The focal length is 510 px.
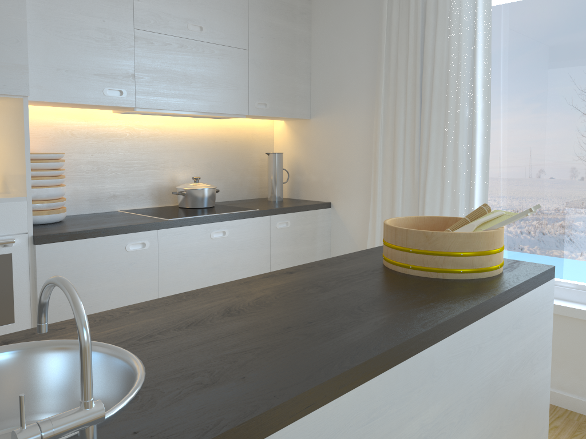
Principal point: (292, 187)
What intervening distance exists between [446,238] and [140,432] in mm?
1042

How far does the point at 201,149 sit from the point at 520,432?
260 cm

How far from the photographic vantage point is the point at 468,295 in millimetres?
1310

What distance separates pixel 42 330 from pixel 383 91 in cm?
280

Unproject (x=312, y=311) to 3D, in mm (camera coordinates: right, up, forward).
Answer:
(46, -288, 1177)

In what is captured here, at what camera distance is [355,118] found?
3440 millimetres

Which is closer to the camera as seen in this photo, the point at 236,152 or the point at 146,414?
the point at 146,414

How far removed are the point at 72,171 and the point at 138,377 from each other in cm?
233

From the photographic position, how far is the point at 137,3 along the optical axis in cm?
269

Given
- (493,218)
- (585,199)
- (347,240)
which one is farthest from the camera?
(347,240)

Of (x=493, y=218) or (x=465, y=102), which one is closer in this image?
(x=493, y=218)

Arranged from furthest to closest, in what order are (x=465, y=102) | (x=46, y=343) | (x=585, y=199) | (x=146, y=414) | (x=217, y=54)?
(x=217, y=54) > (x=465, y=102) > (x=585, y=199) > (x=46, y=343) > (x=146, y=414)

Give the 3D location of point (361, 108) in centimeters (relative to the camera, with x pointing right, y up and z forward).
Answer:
(46, 53, 340)

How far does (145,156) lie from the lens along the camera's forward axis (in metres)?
3.21

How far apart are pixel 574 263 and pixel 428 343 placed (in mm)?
1960

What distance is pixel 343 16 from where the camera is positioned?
347cm

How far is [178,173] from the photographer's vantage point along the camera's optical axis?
3.39 meters

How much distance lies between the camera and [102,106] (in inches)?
105

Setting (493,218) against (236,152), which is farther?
(236,152)

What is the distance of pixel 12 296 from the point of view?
216cm

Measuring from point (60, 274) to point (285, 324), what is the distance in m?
1.58

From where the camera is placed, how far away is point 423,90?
2964 mm

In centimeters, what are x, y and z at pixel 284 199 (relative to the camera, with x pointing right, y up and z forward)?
(-7, -9, 385)
